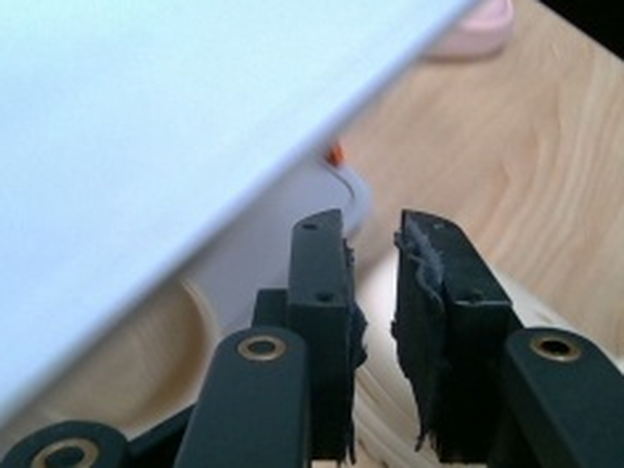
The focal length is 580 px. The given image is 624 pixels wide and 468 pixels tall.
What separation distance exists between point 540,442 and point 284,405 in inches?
1.08

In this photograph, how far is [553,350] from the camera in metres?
0.072

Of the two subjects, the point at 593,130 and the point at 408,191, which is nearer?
the point at 408,191

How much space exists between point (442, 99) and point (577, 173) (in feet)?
0.357

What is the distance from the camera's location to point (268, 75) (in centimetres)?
13.6

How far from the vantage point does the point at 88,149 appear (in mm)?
114

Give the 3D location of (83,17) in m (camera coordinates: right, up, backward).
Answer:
(-0.052, 0.049, -0.132)

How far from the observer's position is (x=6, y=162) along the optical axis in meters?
0.108

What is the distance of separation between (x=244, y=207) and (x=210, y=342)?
0.351 ft

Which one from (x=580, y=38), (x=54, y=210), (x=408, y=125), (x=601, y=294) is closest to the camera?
(x=54, y=210)

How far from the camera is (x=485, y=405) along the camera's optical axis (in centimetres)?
8.0

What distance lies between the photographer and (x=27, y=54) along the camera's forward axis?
12.2 centimetres

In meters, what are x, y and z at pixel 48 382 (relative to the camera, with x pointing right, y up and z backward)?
(-0.042, -0.024, -0.091)

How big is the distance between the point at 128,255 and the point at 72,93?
4.0 centimetres

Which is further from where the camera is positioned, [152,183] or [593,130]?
[593,130]

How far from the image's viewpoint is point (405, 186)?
1.178ft

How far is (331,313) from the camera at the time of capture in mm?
75

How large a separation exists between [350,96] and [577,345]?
0.085 m

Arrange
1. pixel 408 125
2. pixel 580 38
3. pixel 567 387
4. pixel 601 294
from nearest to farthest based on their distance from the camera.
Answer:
pixel 567 387
pixel 601 294
pixel 408 125
pixel 580 38

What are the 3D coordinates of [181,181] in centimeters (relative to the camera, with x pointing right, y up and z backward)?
(-2.6, 1.1, -11.5)

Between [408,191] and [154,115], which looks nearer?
[154,115]

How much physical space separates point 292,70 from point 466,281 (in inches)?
3.16

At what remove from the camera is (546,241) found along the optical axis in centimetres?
36.4
